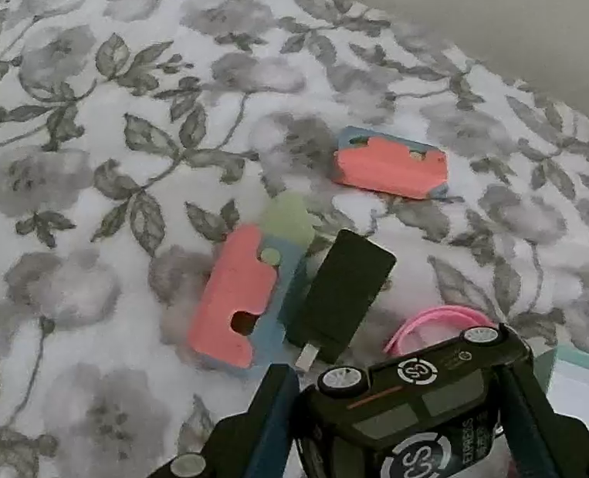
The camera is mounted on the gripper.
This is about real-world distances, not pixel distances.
Please compute the straight-line distance between the spot at pixel column 269, row 449 and the spot at pixel column 407, row 76.
0.325 meters
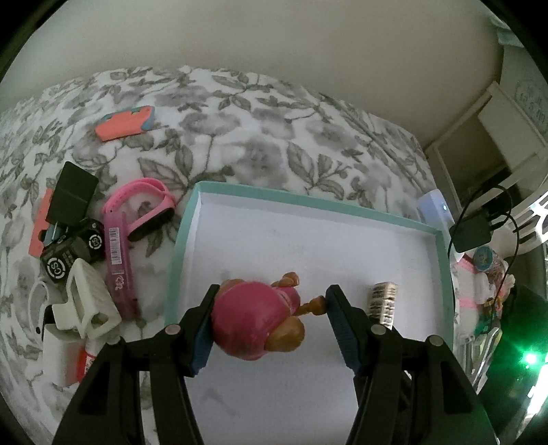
Please compute the straight-line distance between the spot at pixel column 339, row 317 and the spot at pixel column 230, row 316.
0.050 meters
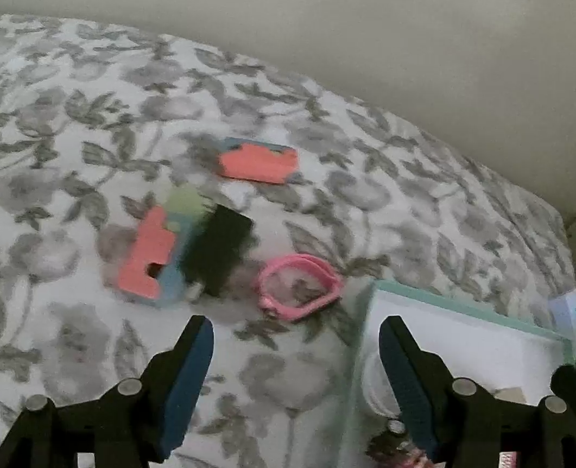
Please compute the straight-line distance between the spot at pixel column 42, row 196 and the spot at pixel column 248, row 254.
0.192 meters
